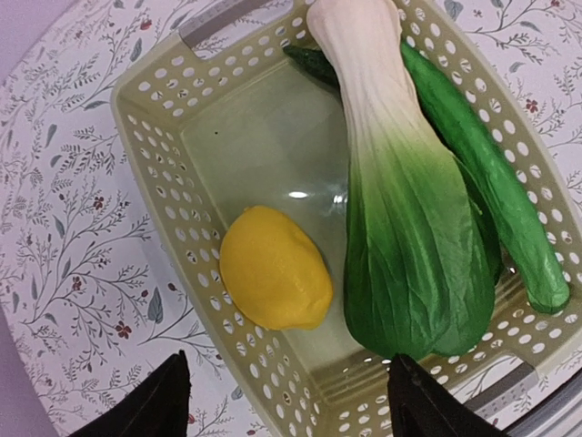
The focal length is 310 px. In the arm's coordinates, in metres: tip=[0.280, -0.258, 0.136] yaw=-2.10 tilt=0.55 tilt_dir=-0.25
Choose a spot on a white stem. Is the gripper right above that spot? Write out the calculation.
White stem: pixel (366, 59)
Spot straight below the gripper: (312, 314)
Gap right in the picture ≈ 0.034 m
Gap up in the picture ≈ 0.142 m
Picture right, in the arm's axes = (cos(yaw), sin(yaw)) = (cos(-2.10), sin(-2.10)) = (-0.505, -0.863)
Picture up, in the arm's axes = (-sin(yaw), cos(yaw)) = (0.863, -0.505)
Move = gap right × picture right + gap up × picture up = 0.034 × (-0.505, -0.863) + 0.142 × (0.863, -0.505) = (0.105, -0.101) m
New position = tip + move = (0.280, -0.258) + (0.105, -0.101) = (0.385, -0.359) m
Length of the move = √(0.105² + (-0.101)²) = 0.146 m
Lined up (within 0.02 m)? 0.146 ≥ 0.02, so no
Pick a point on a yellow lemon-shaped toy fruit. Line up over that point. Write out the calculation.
Yellow lemon-shaped toy fruit: pixel (273, 269)
Spot straight below the gripper: (312, 314)
Gap right in the picture ≈ -0.022 m
Gap up in the picture ≈ 0.028 m
Picture right, in the arm's axes = (cos(yaw), sin(yaw)) = (cos(-2.10), sin(-2.10)) = (-0.505, -0.863)
Picture up, in the arm's axes = (-sin(yaw), cos(yaw)) = (0.863, -0.505)
Move = gap right × picture right + gap up × picture up = -0.022 × (-0.505, -0.863) + 0.028 × (0.863, -0.505) = (0.035, 0.005) m
New position = tip + move = (0.280, -0.258) + (0.035, 0.005) = (0.315, -0.253) m
Length of the move = √(0.035² + 0.005²) = 0.035 m
Lined up before the move (within 0.02 m)? 0.035 ≥ 0.02, so no
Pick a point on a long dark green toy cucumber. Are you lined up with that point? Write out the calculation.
Long dark green toy cucumber: pixel (482, 155)
Spot straight below the gripper: (312, 314)
Gap right in the picture ≈ 0.105 m
Gap up in the picture ≈ 0.092 m
Picture right, in the arm's axes = (cos(yaw), sin(yaw)) = (cos(-2.10), sin(-2.10)) = (-0.505, -0.863)
Picture up, in the arm's axes = (-sin(yaw), cos(yaw)) = (0.863, -0.505)
Move = gap right × picture right + gap up × picture up = 0.105 × (-0.505, -0.863) + 0.092 × (0.863, -0.505) = (0.026, -0.137) m
New position = tip + move = (0.280, -0.258) + (0.026, -0.137) = (0.306, -0.395) m
Length of the move = √(0.026² + (-0.137)²) = 0.139 m
Lined up (within 0.02 m)? 0.139 ≥ 0.02, so no
